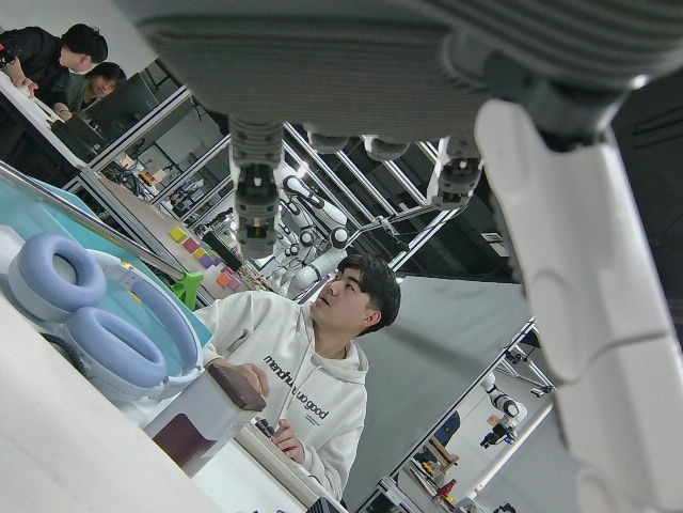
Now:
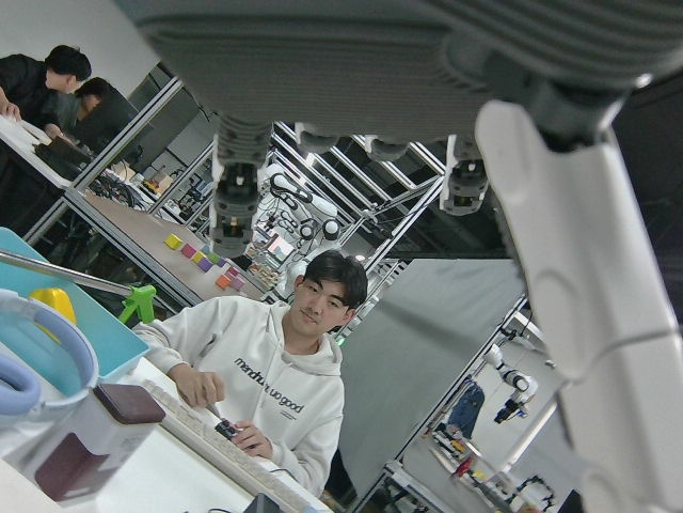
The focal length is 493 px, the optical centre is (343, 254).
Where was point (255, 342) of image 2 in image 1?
[285, 341]
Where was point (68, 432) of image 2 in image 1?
[178, 413]
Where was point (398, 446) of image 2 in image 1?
[394, 462]
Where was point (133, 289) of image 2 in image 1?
[185, 272]
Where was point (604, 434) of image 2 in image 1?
on the gripper
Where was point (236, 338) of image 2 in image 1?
[267, 335]
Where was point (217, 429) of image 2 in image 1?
[257, 427]
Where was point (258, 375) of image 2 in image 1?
[287, 376]
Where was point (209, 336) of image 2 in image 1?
[240, 331]
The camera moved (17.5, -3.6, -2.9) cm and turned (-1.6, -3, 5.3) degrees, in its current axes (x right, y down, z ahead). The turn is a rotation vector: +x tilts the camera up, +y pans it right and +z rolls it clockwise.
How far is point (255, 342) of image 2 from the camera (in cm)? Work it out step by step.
Match in image 1: (285, 341)
Lens distortion: small
Without the rotation = (285, 341) rotated by (1.6, 3, -5.3) degrees = (319, 330)
Disparity in x = 319 - 255 = 64 px
Pixels from centre = 319 - 343 = -24 px
Depth = (focal length · move right - pixels from centre · move ahead) / disparity = (493 · 17.5 - (-24) · (-2.9)) / 64 = (8627.5 - 69.6) / 64 = 8557.9 / 64 = 133.7 cm
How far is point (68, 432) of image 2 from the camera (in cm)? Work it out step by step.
Match in image 1: (178, 413)
Lens distortion: small
Without the rotation = (178, 413) rotated by (1.6, 3, -5.3) degrees = (222, 409)
Disparity in x = 222 - 68 = 154 px
Pixels from centre = 222 - 343 = -121 px
Depth = (focal length · move right - pixels from centre · move ahead) / disparity = (493 · 17.5 - (-121) · (-2.9)) / 154 = (8627.5 - 350.9) / 154 = 8276.6 / 154 = 53.7 cm
